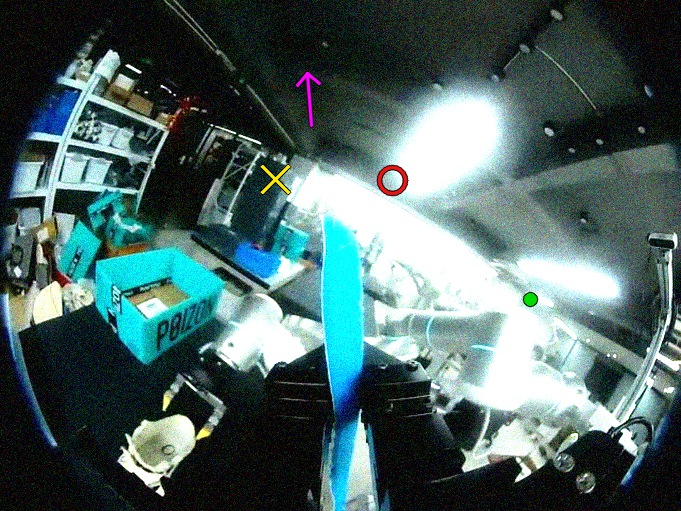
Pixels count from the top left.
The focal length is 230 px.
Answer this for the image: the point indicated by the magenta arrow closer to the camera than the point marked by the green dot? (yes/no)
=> yes
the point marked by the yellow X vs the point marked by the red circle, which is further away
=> the point marked by the red circle
